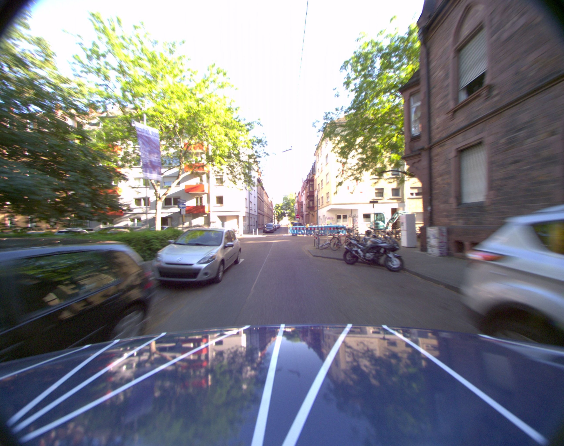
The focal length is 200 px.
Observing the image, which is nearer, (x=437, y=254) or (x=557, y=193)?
(x=557, y=193)

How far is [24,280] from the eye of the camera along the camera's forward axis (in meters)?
1.61

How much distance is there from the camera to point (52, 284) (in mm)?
2165

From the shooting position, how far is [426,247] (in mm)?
8593

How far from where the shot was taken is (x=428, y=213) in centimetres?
859

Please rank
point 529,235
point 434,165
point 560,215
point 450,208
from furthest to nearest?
point 434,165 > point 450,208 > point 560,215 > point 529,235

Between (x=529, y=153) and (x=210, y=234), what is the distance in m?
9.04

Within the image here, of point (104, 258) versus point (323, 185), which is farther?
point (323, 185)

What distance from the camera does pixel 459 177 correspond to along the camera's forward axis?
23.6 ft

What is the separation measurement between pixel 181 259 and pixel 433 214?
31.9 feet

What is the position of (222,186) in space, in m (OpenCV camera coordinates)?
(-8.26, -5.18, 26.83)

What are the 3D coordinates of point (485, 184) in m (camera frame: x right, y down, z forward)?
(6.55, -1.32, 6.39)

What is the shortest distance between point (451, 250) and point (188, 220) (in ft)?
90.4

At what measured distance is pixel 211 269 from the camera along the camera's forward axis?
4.97m

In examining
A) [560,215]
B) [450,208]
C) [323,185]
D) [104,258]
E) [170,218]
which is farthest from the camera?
[323,185]

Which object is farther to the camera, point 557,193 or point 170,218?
point 170,218

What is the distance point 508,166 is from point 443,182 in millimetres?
2282

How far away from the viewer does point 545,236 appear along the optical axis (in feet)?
5.58

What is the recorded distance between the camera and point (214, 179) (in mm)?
21825

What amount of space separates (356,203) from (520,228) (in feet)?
68.9

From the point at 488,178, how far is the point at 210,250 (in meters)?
8.77

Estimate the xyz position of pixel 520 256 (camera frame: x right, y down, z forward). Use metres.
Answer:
(2.17, 0.28, 1.82)

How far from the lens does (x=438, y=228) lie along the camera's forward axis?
8.10 metres
